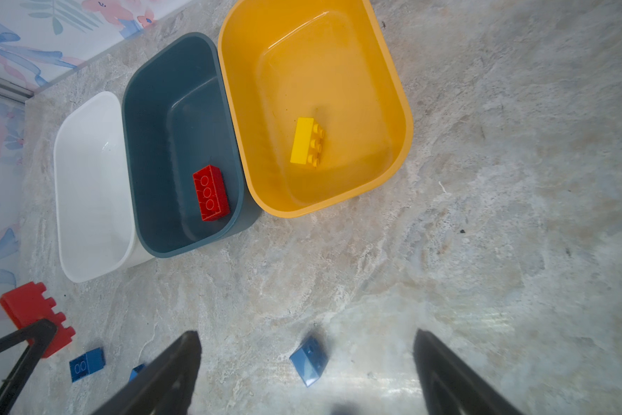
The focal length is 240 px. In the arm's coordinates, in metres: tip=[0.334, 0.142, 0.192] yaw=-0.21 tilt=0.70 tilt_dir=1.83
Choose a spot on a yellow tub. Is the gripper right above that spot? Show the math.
Yellow tub: pixel (305, 57)
Spot straight below the gripper: (363, 281)
Offset right in the picture ≈ -0.060 m
Offset up in the picture ≈ 0.258 m
Picture right, in the arm's axes = (cos(yaw), sin(yaw)) = (cos(-0.21), sin(-0.21)) = (0.978, -0.208)
Picture up, in the arm's axes = (-sin(yaw), cos(yaw)) = (0.208, 0.978)
Move = offset right * picture right + offset up * picture up = -0.060 * (0.978, -0.208) + 0.258 * (0.208, 0.978) = (-0.005, 0.265) m
New position = tip + move = (0.334, 0.142) + (-0.005, 0.265) = (0.329, 0.407) m
Length of the move = sqrt((-0.005)^2 + 0.265^2) = 0.265 m
Lined up (within 0.02 m)? 0.265 >= 0.02, so no
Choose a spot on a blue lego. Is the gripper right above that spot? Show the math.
Blue lego: pixel (309, 359)
Spot straight below the gripper: (363, 281)
Offset right in the picture ≈ -0.052 m
Offset up in the picture ≈ -0.071 m
Picture right, in the arm's axes = (cos(yaw), sin(yaw)) = (cos(-0.21), sin(-0.21)) = (0.978, -0.208)
Picture up, in the arm's axes = (-sin(yaw), cos(yaw)) = (0.208, 0.978)
Move = offset right * picture right + offset up * picture up = -0.052 * (0.978, -0.208) + (-0.071) * (0.208, 0.978) = (-0.066, -0.059) m
New position = tip + move = (0.334, 0.142) + (-0.066, -0.059) = (0.268, 0.083) m
Length of the move = sqrt((-0.066)^2 + (-0.059)^2) = 0.089 m
Lined up (within 0.02 m)? 0.089 >= 0.02, so no
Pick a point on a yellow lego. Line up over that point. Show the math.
Yellow lego: pixel (307, 148)
Spot straight below the gripper: (363, 281)
Offset right in the picture ≈ -0.049 m
Offset up in the picture ≈ 0.133 m
Picture right, in the arm's axes = (cos(yaw), sin(yaw)) = (cos(-0.21), sin(-0.21)) = (0.978, -0.208)
Picture up, in the arm's axes = (-sin(yaw), cos(yaw)) = (0.208, 0.978)
Move = offset right * picture right + offset up * picture up = -0.049 * (0.978, -0.208) + 0.133 * (0.208, 0.978) = (-0.020, 0.140) m
New position = tip + move = (0.334, 0.142) + (-0.020, 0.140) = (0.314, 0.282) m
Length of the move = sqrt((-0.020)^2 + 0.140^2) = 0.141 m
Lined up before moving (within 0.02 m)? 0.141 >= 0.02, so no
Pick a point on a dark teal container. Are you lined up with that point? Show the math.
Dark teal container: pixel (178, 124)
Spot straight below the gripper: (363, 281)
Offset right in the picture ≈ -0.272 m
Offset up in the picture ≈ 0.212 m
Picture right, in the arm's axes = (cos(yaw), sin(yaw)) = (cos(-0.21), sin(-0.21)) = (0.978, -0.208)
Picture up, in the arm's axes = (-sin(yaw), cos(yaw)) = (0.208, 0.978)
Move = offset right * picture right + offset up * picture up = -0.272 * (0.978, -0.208) + 0.212 * (0.208, 0.978) = (-0.222, 0.264) m
New position = tip + move = (0.334, 0.142) + (-0.222, 0.264) = (0.112, 0.406) m
Length of the move = sqrt((-0.222)^2 + 0.264^2) = 0.345 m
Lined up (within 0.02 m)? 0.345 >= 0.02, so no
